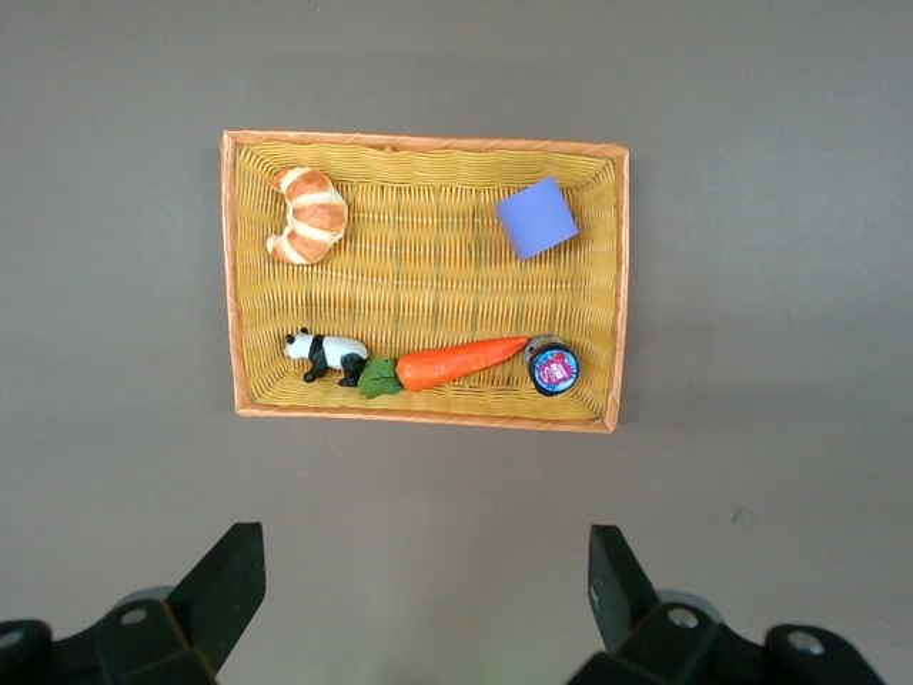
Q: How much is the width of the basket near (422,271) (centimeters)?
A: It measures about 27.9 cm.
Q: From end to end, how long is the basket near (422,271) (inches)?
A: My estimate is 15.7 in.
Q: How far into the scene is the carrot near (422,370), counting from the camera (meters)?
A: It's roughly 0.589 m from the lens.
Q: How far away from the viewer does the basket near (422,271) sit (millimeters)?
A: Looks like 606 mm.
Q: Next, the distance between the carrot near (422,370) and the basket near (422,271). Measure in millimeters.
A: They're about 108 mm apart.
